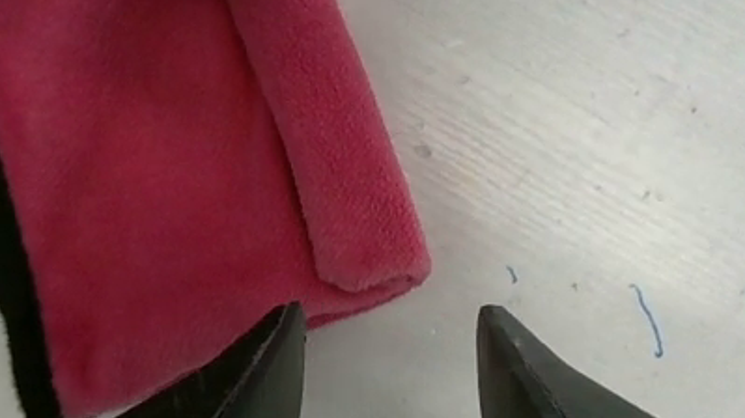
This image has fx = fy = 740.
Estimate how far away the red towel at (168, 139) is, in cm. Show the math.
True size ≈ 10.5 cm
Endpoints: (8, 183), (369, 85)
Size in the image = sqrt((369 - 8)^2 + (183 - 85)^2) = 374 px
Distance = focal length * true size / size in the image = 740 * 10.5 / 374 = 20.8 cm
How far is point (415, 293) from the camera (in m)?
0.223
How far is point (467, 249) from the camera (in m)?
0.224
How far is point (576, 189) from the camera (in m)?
0.226
